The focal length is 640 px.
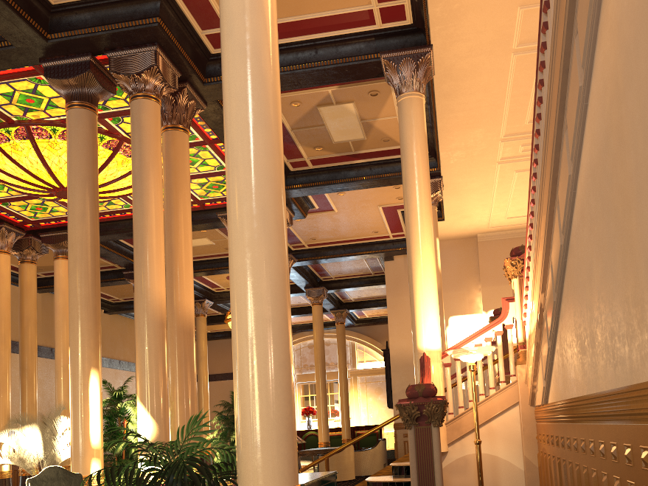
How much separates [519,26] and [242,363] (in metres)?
6.96

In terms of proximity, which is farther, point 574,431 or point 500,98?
point 500,98

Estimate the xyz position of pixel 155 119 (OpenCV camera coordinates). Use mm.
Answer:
(-2028, -1423, 8327)

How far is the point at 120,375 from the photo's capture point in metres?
23.3

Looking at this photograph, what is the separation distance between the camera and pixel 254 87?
4.07m

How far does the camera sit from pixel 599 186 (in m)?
3.68

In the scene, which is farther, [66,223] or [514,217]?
[514,217]

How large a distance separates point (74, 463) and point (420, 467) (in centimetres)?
413

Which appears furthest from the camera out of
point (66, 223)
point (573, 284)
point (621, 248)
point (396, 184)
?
point (66, 223)

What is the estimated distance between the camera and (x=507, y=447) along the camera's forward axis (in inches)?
284

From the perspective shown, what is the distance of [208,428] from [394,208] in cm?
1023

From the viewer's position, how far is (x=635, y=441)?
3001mm

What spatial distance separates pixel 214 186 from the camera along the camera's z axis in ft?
43.7

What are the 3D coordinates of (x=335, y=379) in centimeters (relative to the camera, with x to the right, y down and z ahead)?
(54, 615, 2870)

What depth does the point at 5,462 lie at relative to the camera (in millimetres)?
12587

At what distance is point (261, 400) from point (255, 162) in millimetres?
1386

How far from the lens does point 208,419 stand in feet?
67.6

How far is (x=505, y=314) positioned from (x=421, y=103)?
290 centimetres

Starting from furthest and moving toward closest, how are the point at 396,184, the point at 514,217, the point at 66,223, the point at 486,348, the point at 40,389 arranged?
the point at 40,389 > the point at 514,217 > the point at 66,223 > the point at 396,184 > the point at 486,348

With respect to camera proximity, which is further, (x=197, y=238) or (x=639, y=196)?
(x=197, y=238)

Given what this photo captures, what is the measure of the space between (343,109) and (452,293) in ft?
27.7

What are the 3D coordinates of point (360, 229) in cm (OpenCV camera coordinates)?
(92, -31, 1641)

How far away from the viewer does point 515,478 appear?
23.2ft
